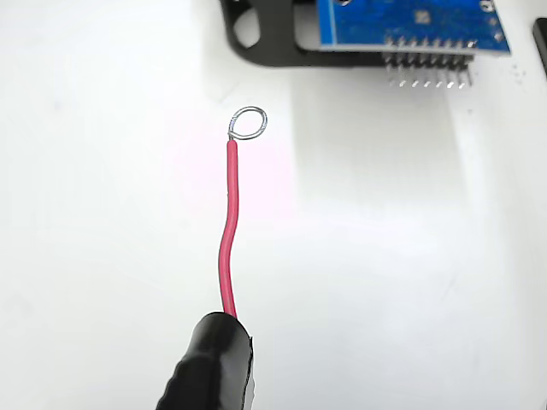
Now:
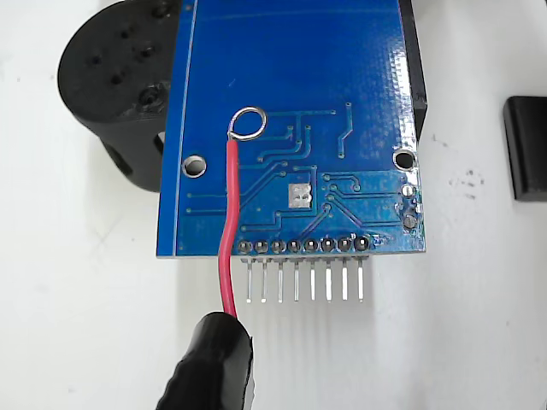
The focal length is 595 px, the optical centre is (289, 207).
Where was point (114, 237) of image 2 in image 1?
[231, 100]
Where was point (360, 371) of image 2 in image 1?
[452, 194]
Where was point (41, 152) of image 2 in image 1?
[155, 44]
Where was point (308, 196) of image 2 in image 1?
[427, 18]
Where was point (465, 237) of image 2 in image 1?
[517, 105]
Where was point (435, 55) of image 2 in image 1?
out of view
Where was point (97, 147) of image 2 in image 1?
[211, 39]
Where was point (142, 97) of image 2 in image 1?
out of view
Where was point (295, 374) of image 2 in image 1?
[400, 197]
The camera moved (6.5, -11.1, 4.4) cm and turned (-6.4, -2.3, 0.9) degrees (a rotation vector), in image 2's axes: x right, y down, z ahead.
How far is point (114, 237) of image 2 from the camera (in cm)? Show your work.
In image 1: (231, 100)
Lens distortion: too large to triangulate
Depth ≈ 27.9 cm
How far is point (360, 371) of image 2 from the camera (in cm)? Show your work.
In image 1: (452, 194)
Lens distortion: too large to triangulate
Depth ≈ 24.5 cm
